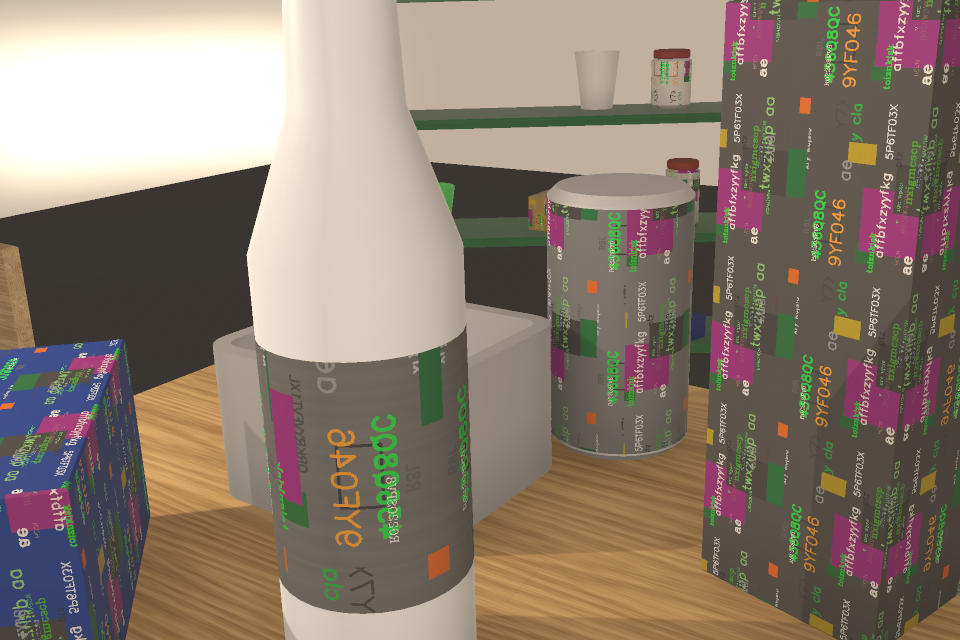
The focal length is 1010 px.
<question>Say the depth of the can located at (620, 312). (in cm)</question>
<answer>43.7 cm</answer>
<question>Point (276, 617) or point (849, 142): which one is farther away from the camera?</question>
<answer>point (276, 617)</answer>
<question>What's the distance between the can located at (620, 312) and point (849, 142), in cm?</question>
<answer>16.1 cm</answer>
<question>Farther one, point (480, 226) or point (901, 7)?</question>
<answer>point (480, 226)</answer>
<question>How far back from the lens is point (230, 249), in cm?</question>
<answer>393.0 cm</answer>
